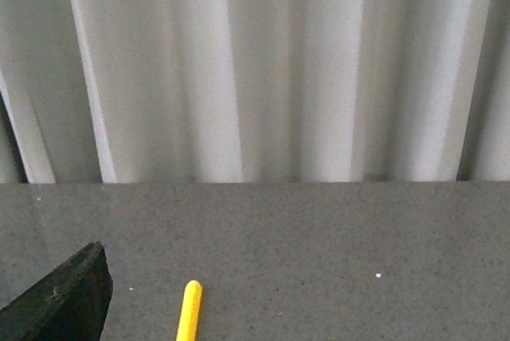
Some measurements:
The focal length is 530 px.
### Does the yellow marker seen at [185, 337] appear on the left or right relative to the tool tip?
left

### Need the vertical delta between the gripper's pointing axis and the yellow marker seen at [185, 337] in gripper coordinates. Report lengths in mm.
down: 295

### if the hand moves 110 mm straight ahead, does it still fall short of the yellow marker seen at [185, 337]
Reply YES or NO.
YES

